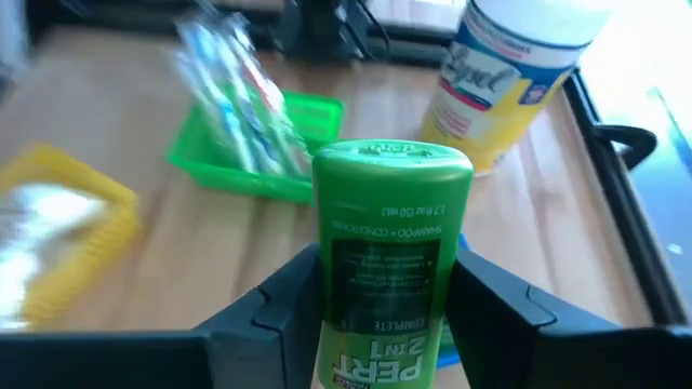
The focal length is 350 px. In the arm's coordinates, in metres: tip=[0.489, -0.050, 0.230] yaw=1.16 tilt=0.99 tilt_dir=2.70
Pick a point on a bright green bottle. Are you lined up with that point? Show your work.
Bright green bottle: pixel (393, 184)
Spot straight below the gripper: (386, 253)
Error right in the image ≈ -0.004 m
Error up in the image ≈ -0.003 m
Image right, in the arm's axes = (cos(yaw), sin(yaw)) = (cos(1.16), sin(1.16)) = (0.399, 0.917)
Image up, in the arm's axes = (-sin(yaw), cos(yaw)) = (-0.917, 0.399)
Move = error right * image right + error up * image up = -0.004 * (0.399, 0.917) + (-0.003) * (-0.917, 0.399) = (0.001, -0.005) m
Target = tip + move = (0.489, -0.050) + (0.001, -0.005) = (0.490, -0.055) m
Distance to move = sqrt(0.001^2 + (-0.005)^2) = 0.005 m
Lined up (within 0.02 m)? 0.005 < 0.02, so yes
